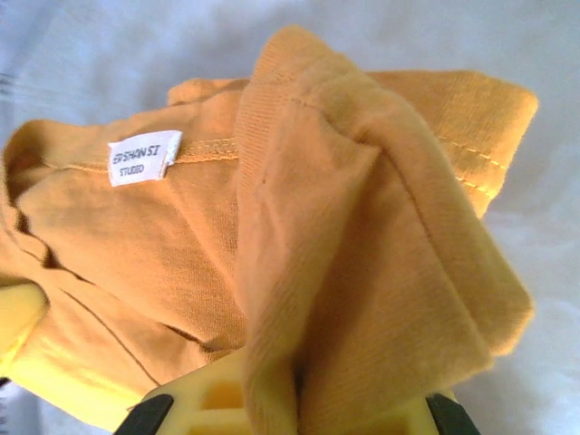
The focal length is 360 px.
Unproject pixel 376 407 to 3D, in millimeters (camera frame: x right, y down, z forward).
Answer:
(15, 32, 62)

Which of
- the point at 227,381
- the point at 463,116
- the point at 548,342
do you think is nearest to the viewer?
the point at 227,381

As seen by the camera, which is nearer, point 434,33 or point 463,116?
point 463,116

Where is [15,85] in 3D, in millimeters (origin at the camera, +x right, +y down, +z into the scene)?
(-498, -247, 641)

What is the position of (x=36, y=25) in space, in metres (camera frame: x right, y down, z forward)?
(-0.391, -0.302, 0.545)

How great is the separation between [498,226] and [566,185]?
28 millimetres

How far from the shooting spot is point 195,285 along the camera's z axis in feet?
0.454

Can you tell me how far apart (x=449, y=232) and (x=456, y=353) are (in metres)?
0.021

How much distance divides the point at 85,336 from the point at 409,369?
168 millimetres

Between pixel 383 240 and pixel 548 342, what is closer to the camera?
pixel 383 240

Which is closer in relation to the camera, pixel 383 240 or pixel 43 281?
pixel 383 240

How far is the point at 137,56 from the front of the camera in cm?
34.4

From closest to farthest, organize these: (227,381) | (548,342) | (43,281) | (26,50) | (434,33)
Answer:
(227,381)
(548,342)
(434,33)
(43,281)
(26,50)

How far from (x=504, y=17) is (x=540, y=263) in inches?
4.01

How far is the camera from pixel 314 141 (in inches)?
3.14

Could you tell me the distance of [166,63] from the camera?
1.022 feet

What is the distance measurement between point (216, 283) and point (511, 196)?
125 mm

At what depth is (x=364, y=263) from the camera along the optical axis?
0.072 meters

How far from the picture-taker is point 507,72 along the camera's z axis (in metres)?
0.146

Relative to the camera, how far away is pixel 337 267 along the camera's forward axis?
0.074m

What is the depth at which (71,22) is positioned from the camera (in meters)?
0.451

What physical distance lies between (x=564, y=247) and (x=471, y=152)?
0.068 meters

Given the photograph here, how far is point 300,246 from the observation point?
7.1cm
